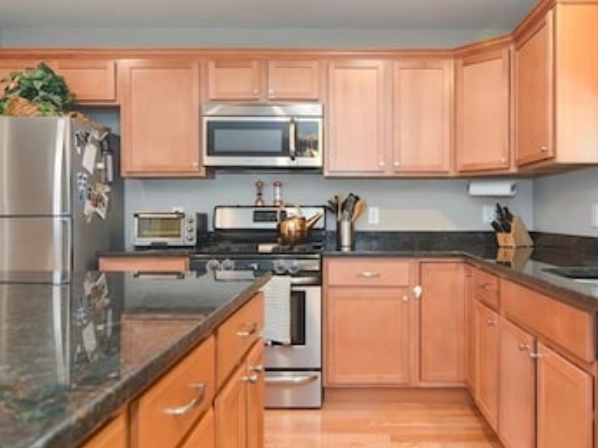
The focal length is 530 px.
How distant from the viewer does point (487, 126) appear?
10.3 ft

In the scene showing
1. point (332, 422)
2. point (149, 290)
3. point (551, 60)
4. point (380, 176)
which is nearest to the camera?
point (149, 290)

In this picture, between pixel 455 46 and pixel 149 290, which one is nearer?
pixel 149 290

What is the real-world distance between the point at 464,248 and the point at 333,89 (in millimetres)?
1387

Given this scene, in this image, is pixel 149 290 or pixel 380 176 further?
pixel 380 176

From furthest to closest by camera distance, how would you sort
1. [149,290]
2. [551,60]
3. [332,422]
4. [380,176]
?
[380,176], [332,422], [551,60], [149,290]

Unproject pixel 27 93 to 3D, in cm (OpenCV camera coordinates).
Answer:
(-163, -79, 337)

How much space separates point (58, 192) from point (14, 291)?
182 cm

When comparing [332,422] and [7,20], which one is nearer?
[332,422]

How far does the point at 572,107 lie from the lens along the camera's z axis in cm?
238

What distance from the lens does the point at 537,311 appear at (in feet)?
5.99

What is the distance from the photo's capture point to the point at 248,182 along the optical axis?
3.82 metres

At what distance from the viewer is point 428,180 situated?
12.2 feet

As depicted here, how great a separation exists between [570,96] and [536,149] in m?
0.33

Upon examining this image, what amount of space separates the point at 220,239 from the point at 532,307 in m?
2.35

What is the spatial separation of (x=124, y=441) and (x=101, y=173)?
2.92 meters

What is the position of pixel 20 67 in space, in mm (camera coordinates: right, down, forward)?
(-1787, -1020, 3609)

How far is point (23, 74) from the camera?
3395 mm

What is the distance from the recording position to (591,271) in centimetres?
196

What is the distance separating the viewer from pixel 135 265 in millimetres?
3246

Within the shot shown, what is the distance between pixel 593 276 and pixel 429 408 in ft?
4.79

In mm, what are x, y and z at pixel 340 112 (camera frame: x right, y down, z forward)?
(286, -732, 3440)

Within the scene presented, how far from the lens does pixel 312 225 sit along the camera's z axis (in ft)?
11.9
